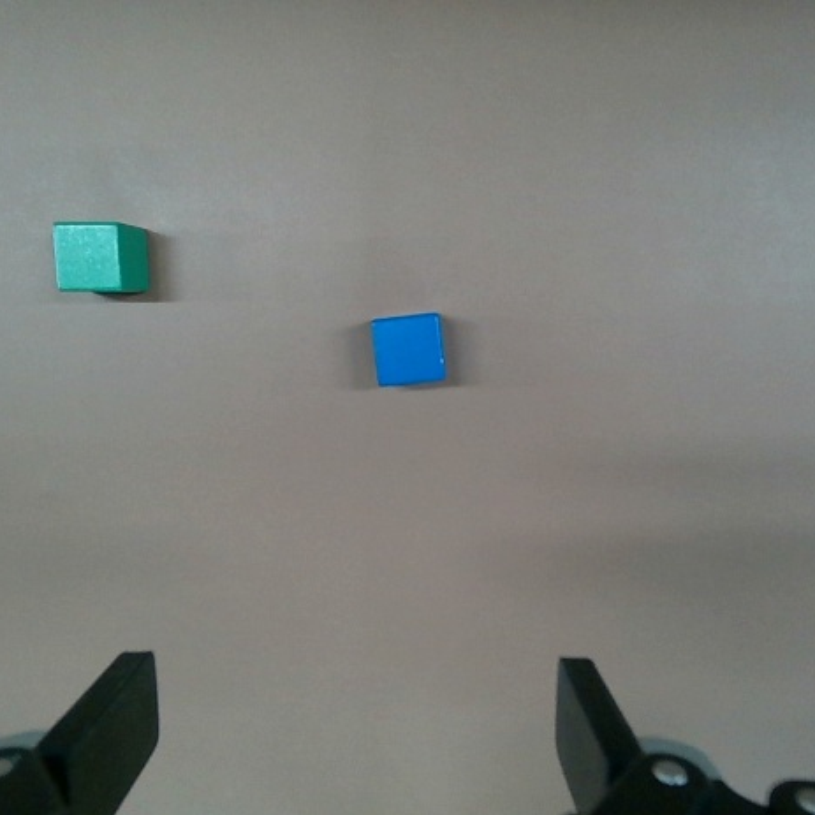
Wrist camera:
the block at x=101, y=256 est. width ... 6 centimeters
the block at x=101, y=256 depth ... 50 centimeters
